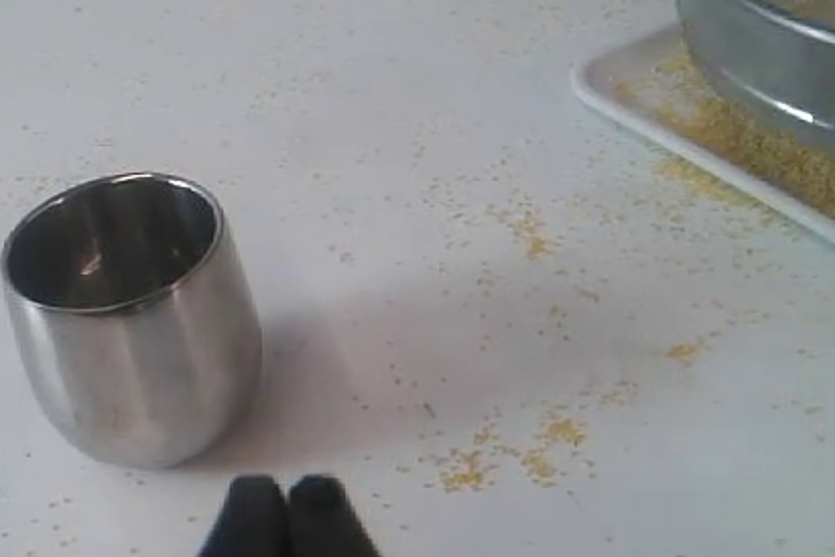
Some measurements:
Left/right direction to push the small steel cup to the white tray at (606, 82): right.
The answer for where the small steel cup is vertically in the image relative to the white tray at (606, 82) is down.
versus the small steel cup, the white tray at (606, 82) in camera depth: farther
